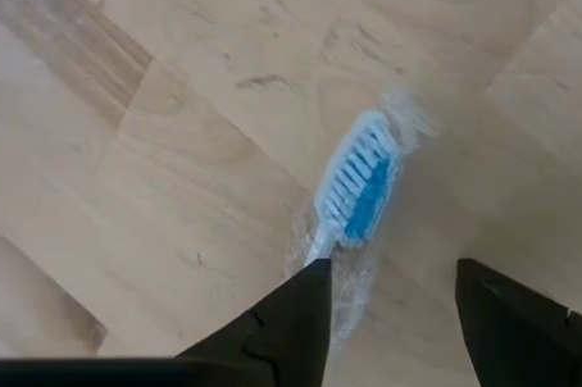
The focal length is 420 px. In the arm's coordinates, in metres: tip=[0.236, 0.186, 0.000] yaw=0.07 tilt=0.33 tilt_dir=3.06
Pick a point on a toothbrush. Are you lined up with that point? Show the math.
Toothbrush: at (357, 195)
Spot straight below the gripper: (393, 273)
Offset right in the picture ≈ -0.010 m
Offset up in the picture ≈ 0.022 m
Picture right, in the arm's axes = (cos(yaw), sin(yaw)) = (cos(0.07), sin(0.07)) = (0.998, 0.070)
Picture up, in the arm's axes = (-sin(yaw), cos(yaw)) = (-0.070, 0.998)
Move = offset right × picture right + offset up × picture up = -0.010 × (0.998, 0.070) + 0.022 × (-0.070, 0.998) = (-0.012, 0.021) m
Goal = tip + move = (0.236, 0.186) + (-0.012, 0.021) = (0.224, 0.207) m
Length of the move = √((-0.012)² + 0.021²) = 0.024 m
Lined up (within 0.02 m)? 0.024 ≥ 0.02, so no
